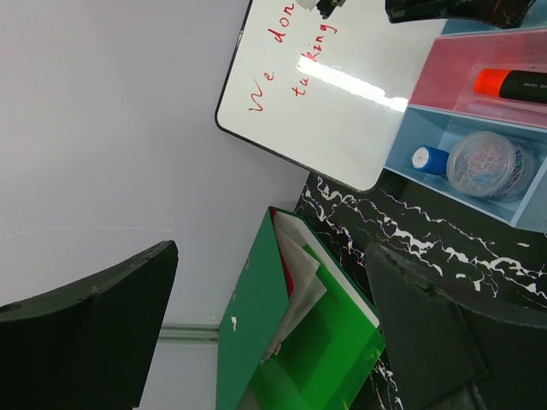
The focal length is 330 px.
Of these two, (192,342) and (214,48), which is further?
(192,342)

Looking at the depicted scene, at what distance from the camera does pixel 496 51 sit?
327 millimetres

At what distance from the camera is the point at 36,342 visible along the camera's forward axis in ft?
0.205

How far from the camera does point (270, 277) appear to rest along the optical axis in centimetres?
49.7

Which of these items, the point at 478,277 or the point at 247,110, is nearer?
the point at 478,277

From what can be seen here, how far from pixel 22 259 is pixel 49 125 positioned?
0.235 m

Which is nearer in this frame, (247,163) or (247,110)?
(247,110)

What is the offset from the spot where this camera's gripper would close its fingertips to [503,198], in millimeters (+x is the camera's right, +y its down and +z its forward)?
(210, -28, 150)

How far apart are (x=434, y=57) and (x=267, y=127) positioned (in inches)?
9.94

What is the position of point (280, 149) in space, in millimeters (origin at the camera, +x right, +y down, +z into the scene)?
(9, -92, 520)

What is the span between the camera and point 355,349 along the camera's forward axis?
0.464 meters

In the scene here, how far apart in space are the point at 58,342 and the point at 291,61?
0.499 m

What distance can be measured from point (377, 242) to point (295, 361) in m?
0.269

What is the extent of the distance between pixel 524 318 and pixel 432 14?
0.268 metres

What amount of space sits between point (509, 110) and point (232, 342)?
0.532 metres

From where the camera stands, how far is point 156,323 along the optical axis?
0.128 meters

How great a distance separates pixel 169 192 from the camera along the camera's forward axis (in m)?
0.596

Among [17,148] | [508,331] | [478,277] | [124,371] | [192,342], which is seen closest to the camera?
[508,331]

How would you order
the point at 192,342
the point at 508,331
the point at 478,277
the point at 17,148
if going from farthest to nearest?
the point at 192,342 > the point at 17,148 > the point at 478,277 > the point at 508,331

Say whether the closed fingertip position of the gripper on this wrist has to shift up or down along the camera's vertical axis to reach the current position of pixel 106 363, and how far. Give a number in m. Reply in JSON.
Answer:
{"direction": "down", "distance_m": 0.023}

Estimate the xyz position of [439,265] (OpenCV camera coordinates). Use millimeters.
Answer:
(189, 66, 380)

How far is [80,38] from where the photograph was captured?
46.3 cm

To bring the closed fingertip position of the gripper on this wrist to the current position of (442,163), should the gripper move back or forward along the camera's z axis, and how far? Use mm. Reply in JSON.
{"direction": "forward", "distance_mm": 196}

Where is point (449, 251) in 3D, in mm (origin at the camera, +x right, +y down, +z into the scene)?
(196, 49, 372)

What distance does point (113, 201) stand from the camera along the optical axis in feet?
1.865

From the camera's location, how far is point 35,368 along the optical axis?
0.063 meters

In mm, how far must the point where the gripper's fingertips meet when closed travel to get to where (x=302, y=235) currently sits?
498
